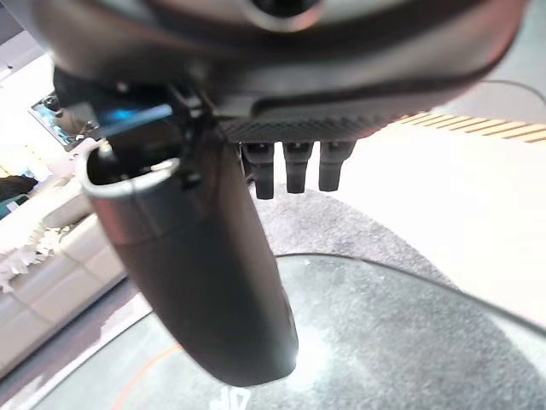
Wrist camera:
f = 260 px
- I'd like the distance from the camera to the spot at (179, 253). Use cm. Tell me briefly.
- From the viewpoint of this photo, the spot at (179, 253) is 4.4 cm away.
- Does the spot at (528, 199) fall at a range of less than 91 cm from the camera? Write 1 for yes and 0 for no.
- 1
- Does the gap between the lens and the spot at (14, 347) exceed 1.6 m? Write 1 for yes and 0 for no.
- 0
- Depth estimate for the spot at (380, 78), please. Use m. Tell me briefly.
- In camera coordinates, the spot at (380, 78) has a depth of 0.048 m.
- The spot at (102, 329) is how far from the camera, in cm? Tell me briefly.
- The camera sees the spot at (102, 329) at a depth of 95.2 cm.
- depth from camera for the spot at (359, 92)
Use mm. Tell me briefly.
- The camera is separated from the spot at (359, 92) by 50 mm.
